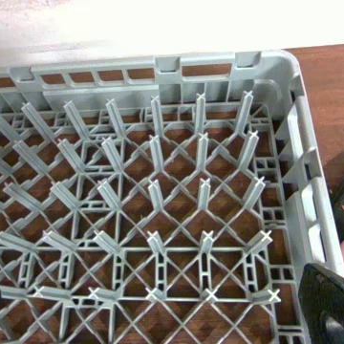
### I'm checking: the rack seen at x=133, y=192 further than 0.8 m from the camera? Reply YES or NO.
NO

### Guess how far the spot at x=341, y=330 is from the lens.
8.5 cm

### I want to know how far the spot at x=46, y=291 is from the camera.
29.1 cm

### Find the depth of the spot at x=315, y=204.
30.3 cm

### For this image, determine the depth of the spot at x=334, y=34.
48.9 cm

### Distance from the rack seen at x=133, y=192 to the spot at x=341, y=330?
32.6 cm

